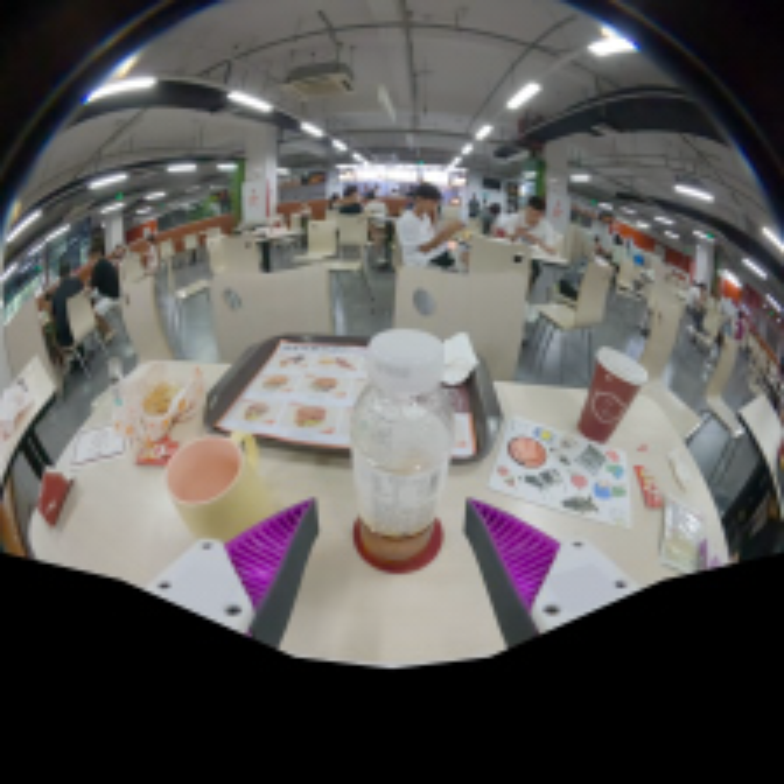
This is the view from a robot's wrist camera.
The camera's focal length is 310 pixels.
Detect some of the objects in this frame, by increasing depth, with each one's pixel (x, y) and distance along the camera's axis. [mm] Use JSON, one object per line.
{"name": "clear plastic bottle", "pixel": [404, 421], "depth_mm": 161}
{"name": "red round coaster", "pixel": [432, 547], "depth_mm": 268}
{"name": "yellow mug", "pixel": [215, 484], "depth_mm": 272}
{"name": "red paper cup", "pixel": [617, 383], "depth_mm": 328}
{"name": "red sauce packet", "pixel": [155, 453], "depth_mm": 330}
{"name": "sticker sheet", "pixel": [544, 467], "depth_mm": 357}
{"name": "food wrapper", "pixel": [155, 400], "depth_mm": 380}
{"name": "brown serving tray", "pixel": [484, 404], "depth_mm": 414}
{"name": "sticker sheet", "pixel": [309, 393], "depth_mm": 458}
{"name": "crumpled white napkin", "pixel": [460, 358], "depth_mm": 508}
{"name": "beige chair", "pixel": [488, 309], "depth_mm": 729}
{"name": "beige chair", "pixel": [246, 309], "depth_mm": 733}
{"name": "beige chair", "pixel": [141, 316], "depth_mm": 951}
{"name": "beige chair", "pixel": [488, 253], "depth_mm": 1526}
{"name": "beige chair", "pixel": [589, 309], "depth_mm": 1590}

